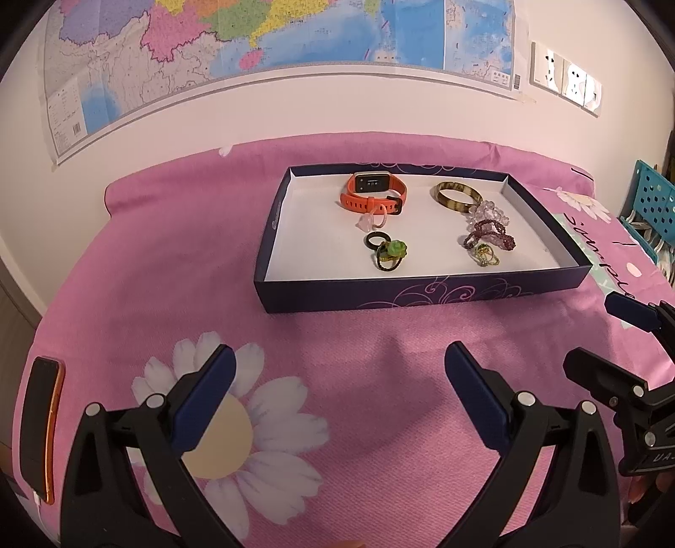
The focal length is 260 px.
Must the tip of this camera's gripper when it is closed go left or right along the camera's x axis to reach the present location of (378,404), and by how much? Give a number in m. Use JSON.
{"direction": "right", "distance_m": 0.022}

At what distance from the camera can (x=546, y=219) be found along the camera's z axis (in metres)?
0.226

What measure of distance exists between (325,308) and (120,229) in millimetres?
348

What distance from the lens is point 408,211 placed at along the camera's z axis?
0.866ft

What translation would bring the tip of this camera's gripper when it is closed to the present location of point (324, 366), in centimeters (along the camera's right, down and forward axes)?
(-0.9, 2.2, 1.8)

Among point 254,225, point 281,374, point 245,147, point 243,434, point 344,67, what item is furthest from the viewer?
point 245,147

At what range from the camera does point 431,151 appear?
355mm

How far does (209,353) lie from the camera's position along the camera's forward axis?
0.504 feet

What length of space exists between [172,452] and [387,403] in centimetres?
11.6

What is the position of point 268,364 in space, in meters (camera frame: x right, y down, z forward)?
(-0.044, 0.057, 0.150)

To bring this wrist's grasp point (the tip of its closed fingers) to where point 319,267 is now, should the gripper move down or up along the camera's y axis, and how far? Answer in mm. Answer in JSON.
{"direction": "up", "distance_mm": 38}

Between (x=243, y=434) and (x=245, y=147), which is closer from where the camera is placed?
(x=243, y=434)

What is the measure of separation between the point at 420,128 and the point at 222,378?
410mm

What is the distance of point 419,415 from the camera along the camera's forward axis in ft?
0.407

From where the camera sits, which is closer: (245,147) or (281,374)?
(281,374)

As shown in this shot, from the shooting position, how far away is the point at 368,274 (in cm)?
20.2

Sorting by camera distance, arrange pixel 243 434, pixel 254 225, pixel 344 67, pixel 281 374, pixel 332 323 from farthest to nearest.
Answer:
pixel 344 67
pixel 254 225
pixel 332 323
pixel 281 374
pixel 243 434

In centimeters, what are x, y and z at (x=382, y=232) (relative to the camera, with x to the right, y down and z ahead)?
(3.9, -3.5, 23.0)

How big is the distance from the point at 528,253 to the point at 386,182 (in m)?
0.178

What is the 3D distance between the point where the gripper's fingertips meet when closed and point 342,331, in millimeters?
36

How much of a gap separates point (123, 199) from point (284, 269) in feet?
1.277

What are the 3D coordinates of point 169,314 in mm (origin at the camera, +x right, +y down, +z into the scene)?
(-137, 34, 175)

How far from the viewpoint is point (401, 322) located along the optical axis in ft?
0.558

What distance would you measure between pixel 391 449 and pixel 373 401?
30 mm

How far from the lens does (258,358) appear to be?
0.153 m

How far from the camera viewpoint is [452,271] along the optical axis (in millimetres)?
201

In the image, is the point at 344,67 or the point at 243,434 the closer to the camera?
the point at 243,434
